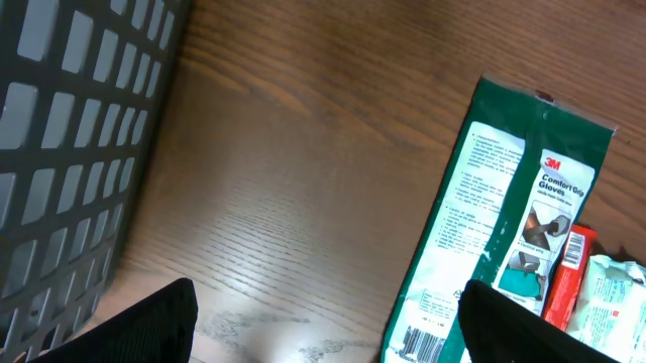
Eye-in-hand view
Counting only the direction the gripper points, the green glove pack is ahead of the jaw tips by 17.2 cm.
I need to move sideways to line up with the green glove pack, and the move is 16.1 cm to the right.
